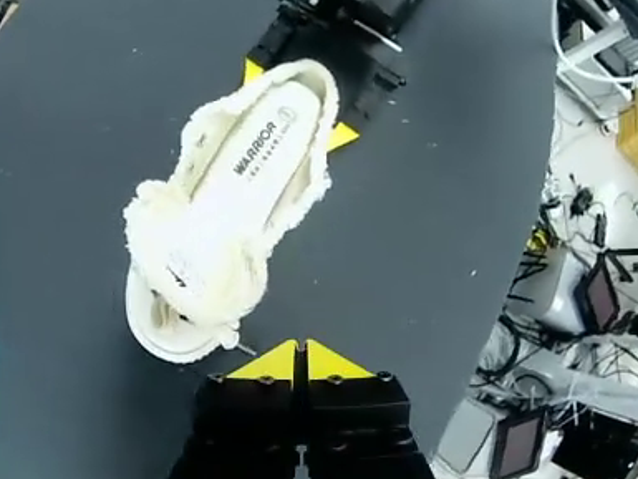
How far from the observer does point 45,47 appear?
0.828ft

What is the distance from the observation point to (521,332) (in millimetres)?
1062

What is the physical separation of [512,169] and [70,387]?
0.518 meters

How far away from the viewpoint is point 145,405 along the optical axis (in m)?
0.266

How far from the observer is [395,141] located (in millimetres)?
322

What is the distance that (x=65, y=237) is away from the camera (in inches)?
10.14

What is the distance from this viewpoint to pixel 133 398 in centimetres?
26.4

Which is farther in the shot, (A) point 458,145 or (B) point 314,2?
(A) point 458,145

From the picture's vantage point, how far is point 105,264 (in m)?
0.265

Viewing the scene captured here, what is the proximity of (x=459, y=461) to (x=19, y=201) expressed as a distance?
1.187 m

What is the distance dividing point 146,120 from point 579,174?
1.827m

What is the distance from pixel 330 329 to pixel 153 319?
0.491ft

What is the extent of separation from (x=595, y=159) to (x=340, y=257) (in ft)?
6.213

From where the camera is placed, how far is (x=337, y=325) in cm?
30.4

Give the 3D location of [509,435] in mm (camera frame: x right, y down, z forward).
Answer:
(565, 585, 806)

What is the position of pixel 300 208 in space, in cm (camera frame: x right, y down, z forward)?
(-1.0, -1.8, 20.2)

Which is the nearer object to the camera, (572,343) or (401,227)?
(401,227)

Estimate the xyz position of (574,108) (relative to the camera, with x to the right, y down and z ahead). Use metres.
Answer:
(1.359, -0.657, 1.391)

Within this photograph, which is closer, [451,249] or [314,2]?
[314,2]

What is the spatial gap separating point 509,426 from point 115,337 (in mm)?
1026

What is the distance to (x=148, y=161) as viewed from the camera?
0.276 m
